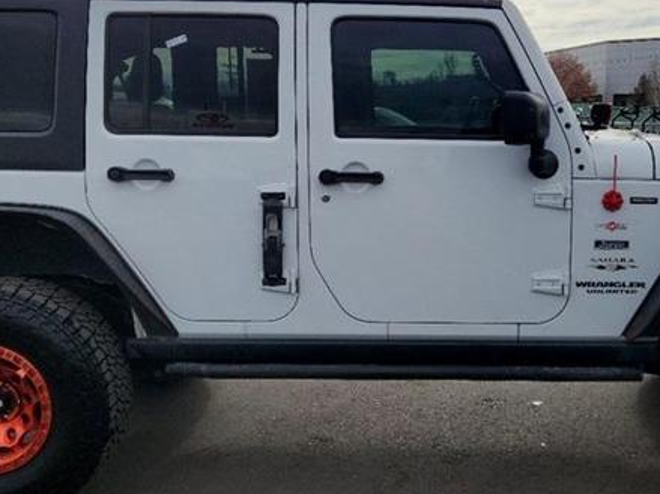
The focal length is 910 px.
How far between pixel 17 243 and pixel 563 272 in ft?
7.26

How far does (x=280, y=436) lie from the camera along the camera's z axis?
173 inches

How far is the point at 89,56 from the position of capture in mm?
3515

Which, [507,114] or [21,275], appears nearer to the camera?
[507,114]

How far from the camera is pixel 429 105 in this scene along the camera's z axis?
11.4 ft

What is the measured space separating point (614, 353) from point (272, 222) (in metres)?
1.40

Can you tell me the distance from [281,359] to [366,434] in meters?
0.99

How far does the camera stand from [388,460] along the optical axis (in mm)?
4047

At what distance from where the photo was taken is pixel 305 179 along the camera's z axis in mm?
3443

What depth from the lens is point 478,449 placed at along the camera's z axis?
4140mm

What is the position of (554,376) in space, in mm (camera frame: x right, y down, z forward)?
(870, 501, 3461)

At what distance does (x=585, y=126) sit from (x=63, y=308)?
2.63m

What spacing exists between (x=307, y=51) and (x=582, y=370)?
5.31 ft

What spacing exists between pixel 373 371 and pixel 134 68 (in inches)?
58.4

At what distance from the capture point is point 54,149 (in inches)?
138

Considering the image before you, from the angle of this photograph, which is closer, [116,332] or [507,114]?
[507,114]

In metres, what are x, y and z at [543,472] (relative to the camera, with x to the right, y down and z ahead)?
(0.92, 0.97, 3.86)

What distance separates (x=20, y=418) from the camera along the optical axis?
3589 mm

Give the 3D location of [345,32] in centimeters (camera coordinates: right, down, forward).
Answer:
(6, -83, 349)

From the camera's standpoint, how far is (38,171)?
11.5ft
